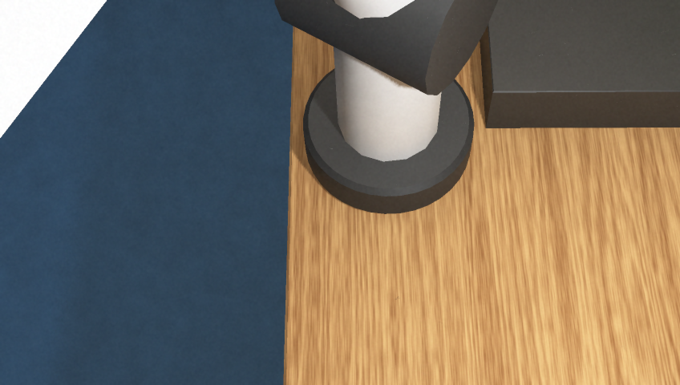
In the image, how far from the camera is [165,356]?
62.14 inches

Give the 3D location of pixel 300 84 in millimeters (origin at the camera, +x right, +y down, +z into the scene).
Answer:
(-31, -86, 740)

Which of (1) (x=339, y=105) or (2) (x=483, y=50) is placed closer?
(1) (x=339, y=105)

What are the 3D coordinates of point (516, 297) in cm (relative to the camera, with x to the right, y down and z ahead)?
(12.2, 7.3, 64.9)

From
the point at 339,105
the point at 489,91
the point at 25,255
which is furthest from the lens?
the point at 25,255

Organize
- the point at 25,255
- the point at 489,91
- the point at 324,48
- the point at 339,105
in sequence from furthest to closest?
1. the point at 25,255
2. the point at 324,48
3. the point at 489,91
4. the point at 339,105

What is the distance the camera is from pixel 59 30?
9.87 inches

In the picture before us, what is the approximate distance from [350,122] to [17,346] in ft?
3.766

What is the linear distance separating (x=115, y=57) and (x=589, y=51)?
53.79 inches

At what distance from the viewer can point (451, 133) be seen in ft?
2.208

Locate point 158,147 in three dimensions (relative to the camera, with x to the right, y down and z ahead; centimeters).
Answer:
(-34.6, -8.6, 177.8)

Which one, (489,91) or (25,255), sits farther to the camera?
(25,255)

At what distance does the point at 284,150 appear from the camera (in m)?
1.766

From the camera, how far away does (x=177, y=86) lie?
184.4 centimetres

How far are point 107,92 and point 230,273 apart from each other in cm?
47.4

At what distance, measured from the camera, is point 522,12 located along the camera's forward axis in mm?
706

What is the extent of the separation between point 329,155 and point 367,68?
0.110m

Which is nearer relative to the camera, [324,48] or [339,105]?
[339,105]

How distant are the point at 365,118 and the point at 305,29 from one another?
0.285 ft

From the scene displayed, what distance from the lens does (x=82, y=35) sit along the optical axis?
191.2 centimetres

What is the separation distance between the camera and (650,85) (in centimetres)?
67.1

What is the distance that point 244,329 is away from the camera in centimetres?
159.7

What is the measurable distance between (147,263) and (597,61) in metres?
1.137
